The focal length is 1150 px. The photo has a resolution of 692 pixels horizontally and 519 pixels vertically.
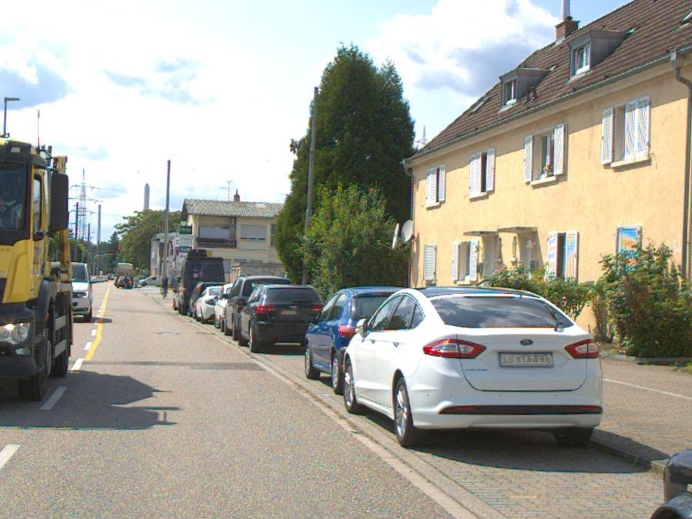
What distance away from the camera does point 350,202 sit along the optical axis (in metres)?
56.0

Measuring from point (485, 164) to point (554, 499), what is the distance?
33027 mm

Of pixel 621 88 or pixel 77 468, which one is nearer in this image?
pixel 77 468

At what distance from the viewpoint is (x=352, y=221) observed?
50990 millimetres

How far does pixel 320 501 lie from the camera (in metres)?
8.13

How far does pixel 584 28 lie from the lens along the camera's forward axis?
41398 millimetres

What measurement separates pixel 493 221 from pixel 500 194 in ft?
3.43

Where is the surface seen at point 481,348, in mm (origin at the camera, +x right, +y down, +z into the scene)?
(1195, 752, 10325)

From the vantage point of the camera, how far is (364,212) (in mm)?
51315

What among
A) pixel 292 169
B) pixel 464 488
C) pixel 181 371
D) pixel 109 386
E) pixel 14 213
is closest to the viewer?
pixel 464 488

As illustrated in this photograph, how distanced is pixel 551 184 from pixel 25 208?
21.3 metres

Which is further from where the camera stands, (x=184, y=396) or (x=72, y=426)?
(x=184, y=396)

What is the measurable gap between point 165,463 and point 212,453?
0.65 meters

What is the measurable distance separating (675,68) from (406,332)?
55.8 ft

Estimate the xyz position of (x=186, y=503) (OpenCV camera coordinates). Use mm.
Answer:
(-1110, 1627, 7947)

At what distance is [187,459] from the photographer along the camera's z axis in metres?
9.87

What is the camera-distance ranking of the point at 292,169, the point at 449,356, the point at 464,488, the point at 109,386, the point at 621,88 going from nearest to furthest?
the point at 464,488, the point at 449,356, the point at 109,386, the point at 621,88, the point at 292,169

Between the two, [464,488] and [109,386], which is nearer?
[464,488]

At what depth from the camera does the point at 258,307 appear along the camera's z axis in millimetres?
24560

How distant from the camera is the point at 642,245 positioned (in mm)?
26135

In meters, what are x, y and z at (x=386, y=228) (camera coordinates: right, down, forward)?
(1.79, -1.31, 51.38)

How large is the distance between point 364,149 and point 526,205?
25.3 metres

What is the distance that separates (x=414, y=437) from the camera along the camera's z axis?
11.0m
